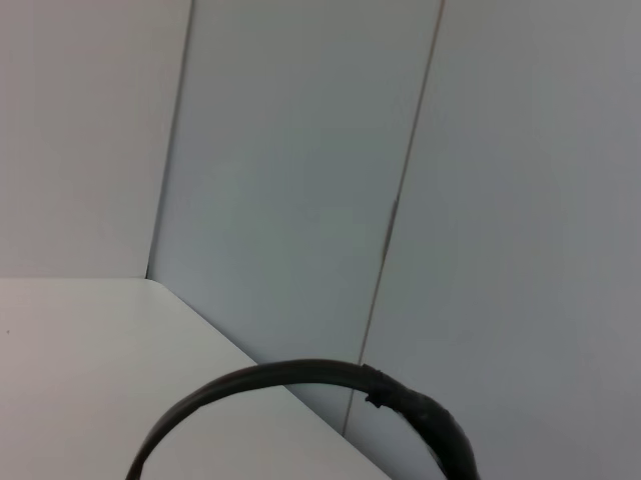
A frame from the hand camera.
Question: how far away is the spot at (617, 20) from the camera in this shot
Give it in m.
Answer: The depth is 0.357 m.

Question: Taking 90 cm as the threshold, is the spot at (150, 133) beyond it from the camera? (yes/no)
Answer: No

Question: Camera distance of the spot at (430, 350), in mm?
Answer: Estimated at 458 mm.

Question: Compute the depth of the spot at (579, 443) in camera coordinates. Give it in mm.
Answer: Looks like 372 mm.

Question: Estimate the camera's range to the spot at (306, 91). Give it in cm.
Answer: 56.6 cm, roughly.

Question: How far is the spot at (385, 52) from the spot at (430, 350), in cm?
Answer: They're about 24.0 cm apart.

